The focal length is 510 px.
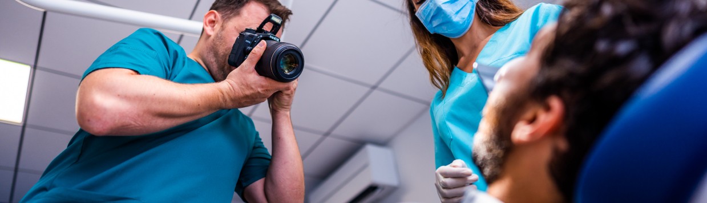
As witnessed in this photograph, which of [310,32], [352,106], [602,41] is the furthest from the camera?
[352,106]

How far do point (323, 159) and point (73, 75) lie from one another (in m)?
1.87

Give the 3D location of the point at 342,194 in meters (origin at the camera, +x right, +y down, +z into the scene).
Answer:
(-0.09, 0.71, 3.84)

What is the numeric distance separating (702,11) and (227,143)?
0.96 metres

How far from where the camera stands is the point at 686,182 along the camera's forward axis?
0.48 m

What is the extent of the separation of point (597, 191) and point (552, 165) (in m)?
0.06

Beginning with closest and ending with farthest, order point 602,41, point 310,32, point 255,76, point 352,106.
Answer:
point 602,41 → point 255,76 → point 310,32 → point 352,106

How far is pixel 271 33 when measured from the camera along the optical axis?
129 cm

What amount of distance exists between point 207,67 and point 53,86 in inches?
81.2

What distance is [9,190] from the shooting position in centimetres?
392

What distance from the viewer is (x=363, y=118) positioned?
3510 mm

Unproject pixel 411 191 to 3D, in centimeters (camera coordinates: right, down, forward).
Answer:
(40, 62, 346)

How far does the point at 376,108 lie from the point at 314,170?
1.02 m

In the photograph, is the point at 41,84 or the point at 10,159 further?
the point at 10,159

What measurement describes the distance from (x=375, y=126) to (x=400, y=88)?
49 cm

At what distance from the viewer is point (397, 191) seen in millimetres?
3637

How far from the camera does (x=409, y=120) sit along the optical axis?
3.60m

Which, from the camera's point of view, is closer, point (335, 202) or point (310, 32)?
point (310, 32)

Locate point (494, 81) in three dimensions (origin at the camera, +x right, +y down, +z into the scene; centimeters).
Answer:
(22, -3, 79)

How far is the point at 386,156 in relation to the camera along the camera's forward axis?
3.74 meters

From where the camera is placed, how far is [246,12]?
1504 mm

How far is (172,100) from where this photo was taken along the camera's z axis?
1.01m

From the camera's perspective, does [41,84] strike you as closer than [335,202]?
Yes
